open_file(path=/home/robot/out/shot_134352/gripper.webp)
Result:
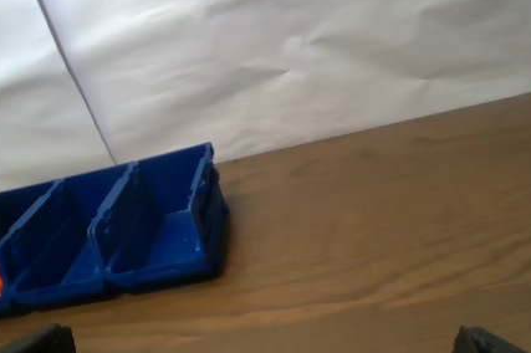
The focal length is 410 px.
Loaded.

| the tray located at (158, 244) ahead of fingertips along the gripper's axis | 311 mm. |
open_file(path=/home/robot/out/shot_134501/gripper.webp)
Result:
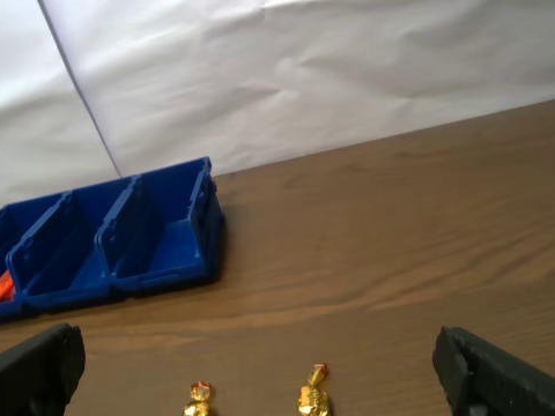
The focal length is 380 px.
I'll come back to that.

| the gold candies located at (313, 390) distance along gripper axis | 92 mm. |
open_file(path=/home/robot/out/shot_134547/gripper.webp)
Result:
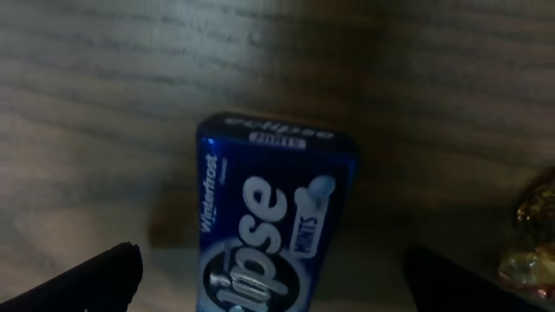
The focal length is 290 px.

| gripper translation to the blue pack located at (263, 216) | Left 3 mm / up 24 mm / back 13 mm. |
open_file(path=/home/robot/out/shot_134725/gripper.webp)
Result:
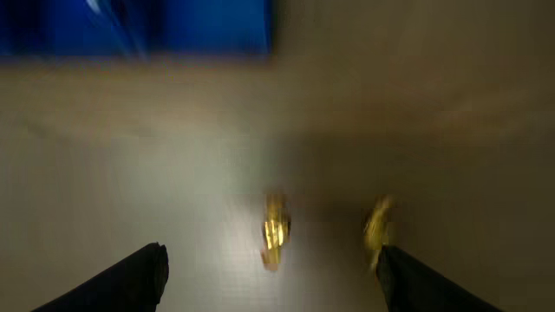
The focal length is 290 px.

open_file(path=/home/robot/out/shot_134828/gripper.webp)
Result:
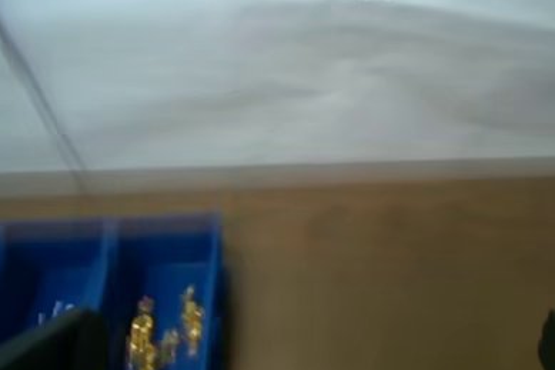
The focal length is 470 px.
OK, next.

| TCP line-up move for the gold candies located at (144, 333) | Left 171 mm / down 258 mm. |
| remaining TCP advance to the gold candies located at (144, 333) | 223 mm. |
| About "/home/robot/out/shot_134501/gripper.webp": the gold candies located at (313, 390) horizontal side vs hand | Right. |
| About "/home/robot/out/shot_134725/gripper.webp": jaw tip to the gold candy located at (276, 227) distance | 134 mm. |
